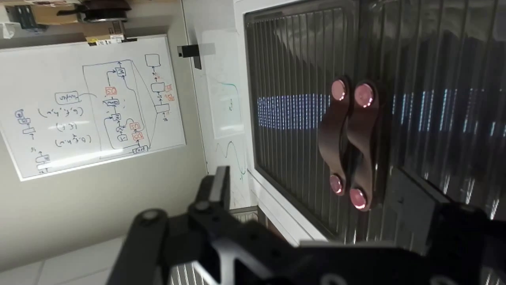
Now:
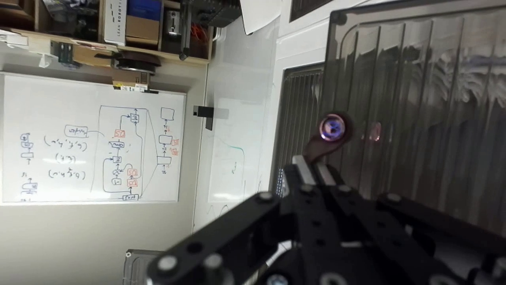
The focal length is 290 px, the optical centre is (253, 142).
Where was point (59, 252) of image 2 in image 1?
[91, 210]
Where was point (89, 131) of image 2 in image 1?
[79, 94]
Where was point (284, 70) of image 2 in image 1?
[244, 15]
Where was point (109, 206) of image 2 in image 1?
[123, 162]
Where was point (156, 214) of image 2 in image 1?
[169, 160]
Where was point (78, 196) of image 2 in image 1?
[91, 159]
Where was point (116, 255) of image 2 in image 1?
[143, 203]
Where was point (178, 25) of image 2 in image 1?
out of view
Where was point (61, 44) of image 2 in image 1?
[18, 8]
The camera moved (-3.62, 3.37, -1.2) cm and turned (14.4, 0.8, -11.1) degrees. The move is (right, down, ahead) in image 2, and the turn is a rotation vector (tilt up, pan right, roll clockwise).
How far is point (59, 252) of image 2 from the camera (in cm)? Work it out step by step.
Same point in image 1: (91, 210)
Lens distortion: small
With the camera's turn undone = (91, 210) rotated by (-14.4, -0.8, 11.1) degrees = (53, 256)
Parallax in x = 53 - 59 = -6 px, too small to triangulate
Estimated depth ≈ 233.3 cm
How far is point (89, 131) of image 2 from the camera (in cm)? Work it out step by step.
Same point in image 1: (79, 94)
Lens distortion: small
With the camera's turn undone = (79, 94) rotated by (-14.4, -0.8, 11.1) degrees = (83, 134)
Parallax in x = 83 - 89 = -6 px, too small to triangulate
Estimated depth ≈ 232.3 cm
